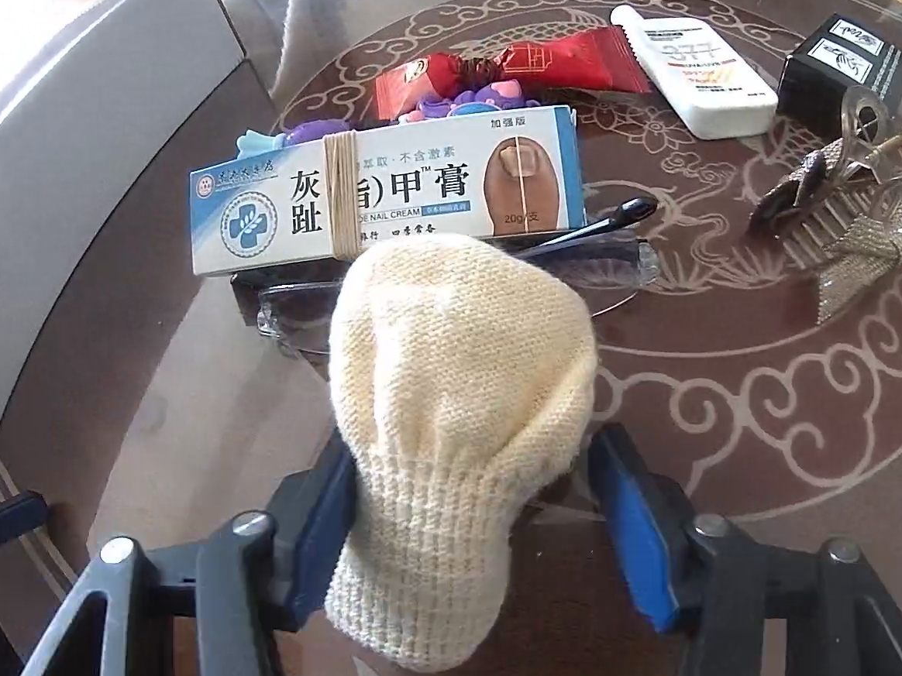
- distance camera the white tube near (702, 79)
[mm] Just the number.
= 179
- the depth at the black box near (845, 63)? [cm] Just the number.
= 15.1
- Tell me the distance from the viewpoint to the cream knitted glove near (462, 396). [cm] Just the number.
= 9.1
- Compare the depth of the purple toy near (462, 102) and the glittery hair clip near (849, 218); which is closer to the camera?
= glittery hair clip
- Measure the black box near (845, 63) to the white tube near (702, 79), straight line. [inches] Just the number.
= 3.1
